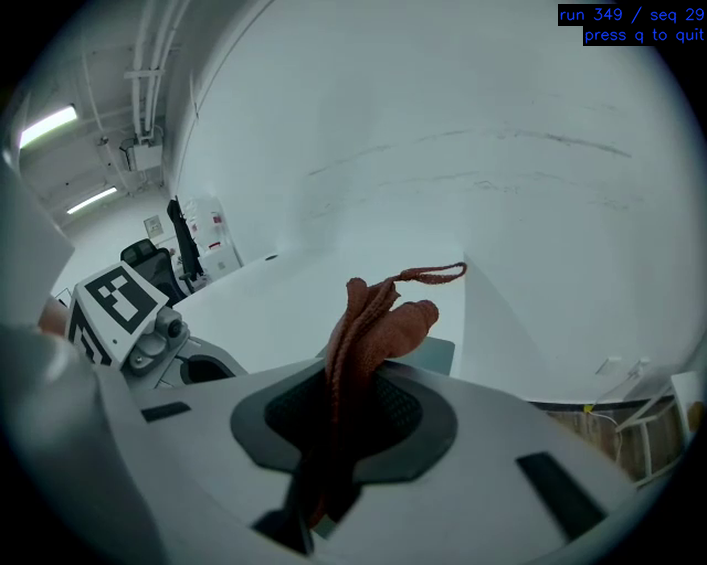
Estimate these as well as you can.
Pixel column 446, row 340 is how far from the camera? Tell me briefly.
Depth: 18.9 cm.
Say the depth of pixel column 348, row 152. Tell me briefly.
About 46.3 cm from the camera.
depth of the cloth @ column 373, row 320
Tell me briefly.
Close to 9.5 cm.
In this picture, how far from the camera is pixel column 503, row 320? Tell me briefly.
Maybe 42.4 cm.
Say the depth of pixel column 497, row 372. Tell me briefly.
50.0 cm.
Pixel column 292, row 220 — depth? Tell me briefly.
It's 74.1 cm away.
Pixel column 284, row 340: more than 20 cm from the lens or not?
yes
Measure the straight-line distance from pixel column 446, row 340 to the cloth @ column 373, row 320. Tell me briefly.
It's about 15.3 cm.
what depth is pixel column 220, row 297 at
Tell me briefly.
48.0 cm, roughly.
